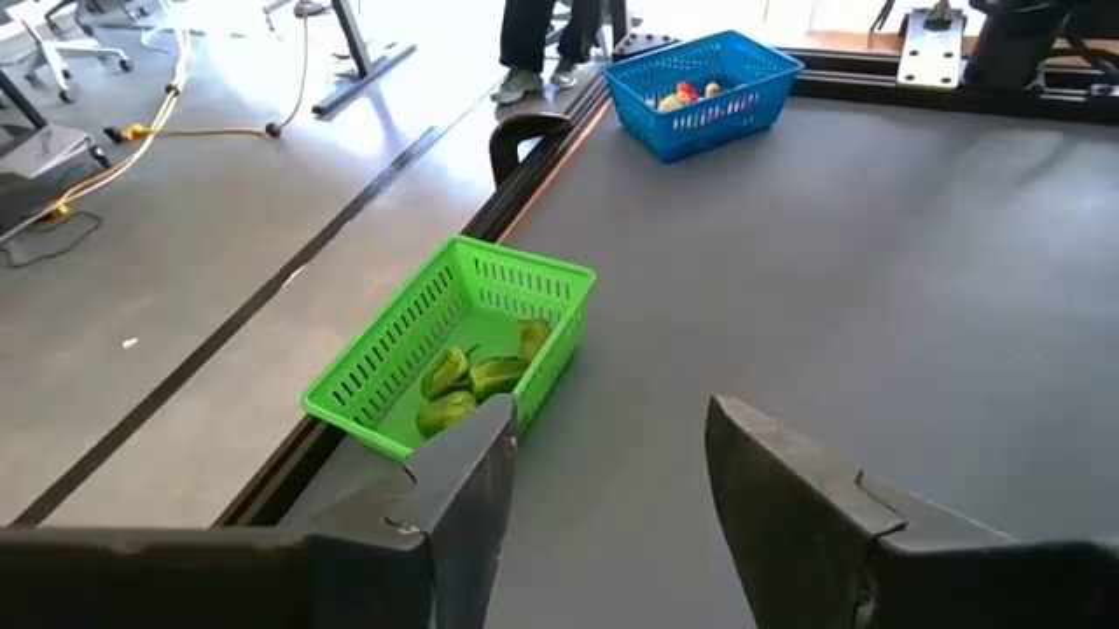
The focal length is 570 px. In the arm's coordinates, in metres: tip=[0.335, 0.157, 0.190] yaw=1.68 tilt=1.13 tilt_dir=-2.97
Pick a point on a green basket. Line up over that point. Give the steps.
Green basket: pixel (483, 285)
Where the gripper would land: below the image
Offset right in the image: about -0.092 m
Offset up in the image: about 0.235 m
Image right, in the arm's axes = (cos(yaw), sin(yaw)) = (cos(1.68), sin(1.68)) = (-0.109, 0.994)
Image up, in the arm's axes = (-sin(yaw), cos(yaw)) = (-0.994, -0.109)
Move = offset right * image right + offset up * image up = -0.092 * (-0.109, 0.994) + 0.235 * (-0.994, -0.109) = (-0.224, -0.117) m
New position = tip + move = (0.335, 0.157) + (-0.224, -0.117) = (0.111, 0.040) m
Distance to move = sqrt((-0.224)^2 + (-0.117)^2) = 0.253 m
Lined up before moving (within 0.02 m)? 0.253 >= 0.02, so no
